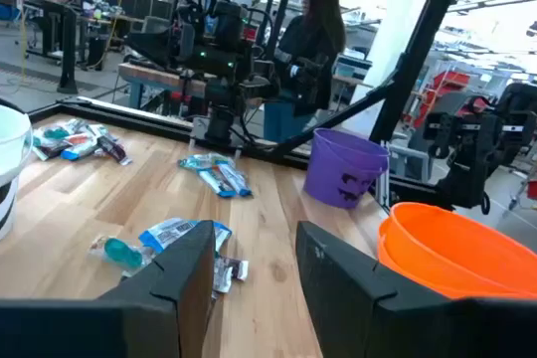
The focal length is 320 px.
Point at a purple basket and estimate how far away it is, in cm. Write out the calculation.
Pixel: (348, 162)
Edge pixels: (309, 162), (376, 178)
Size in pixels = √((376 - 309)² + (178 - 162)²) = 69 px
True size ≈ 12.6 cm
Distance = focal length × true size / size in pixels = 320 × 12.6 / 69 = 58.4 cm
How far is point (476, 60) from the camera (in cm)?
421.9
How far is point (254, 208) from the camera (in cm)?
53.1
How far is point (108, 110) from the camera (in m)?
0.790
